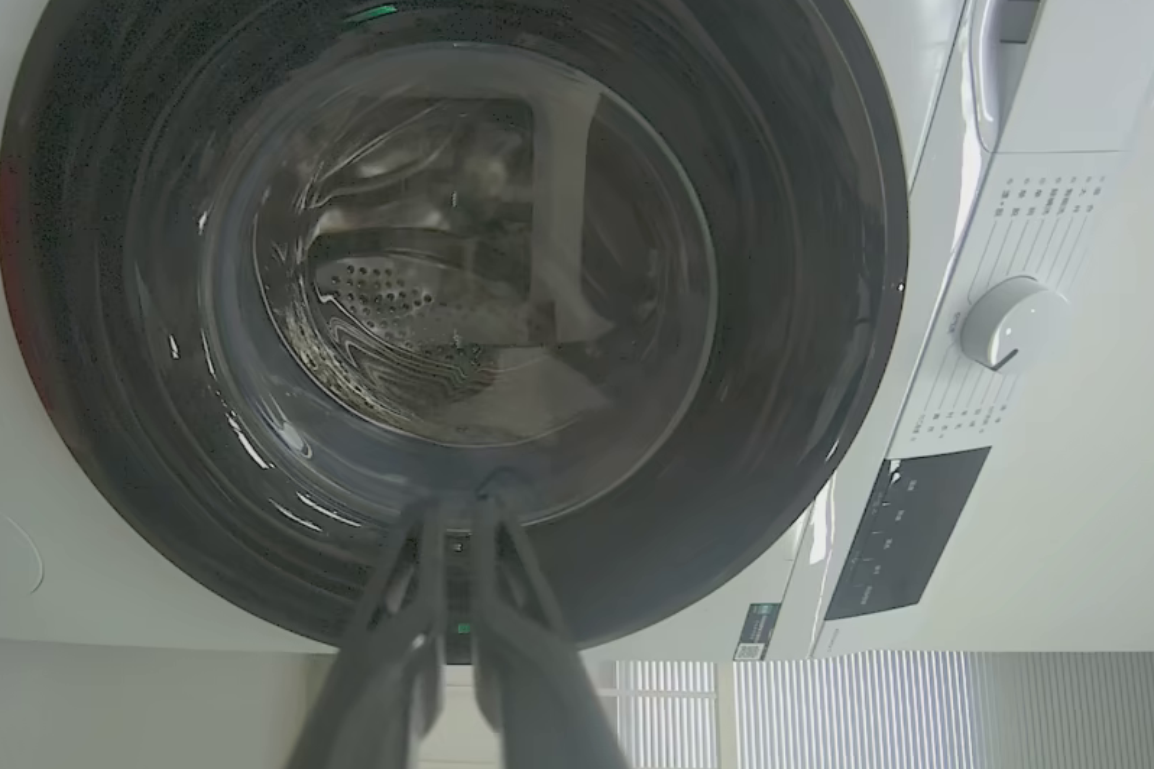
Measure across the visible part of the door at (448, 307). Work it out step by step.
True span ≈ 48.5 cm
Opposite edges: (10, 307), (897, 307)
Span in pixels = 897 - 10 = 887 px
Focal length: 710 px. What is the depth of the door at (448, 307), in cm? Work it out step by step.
Distance = focal length × true span / span in pixels = 710 × 48.5 / 887 = 38.8 cm
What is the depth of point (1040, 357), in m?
0.440
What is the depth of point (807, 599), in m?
0.538
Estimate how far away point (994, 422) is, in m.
0.476
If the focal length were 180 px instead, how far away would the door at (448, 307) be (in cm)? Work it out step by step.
Distance = focal length × true span / span in pixels = 180 × 48.5 / 887 = 9.8 cm
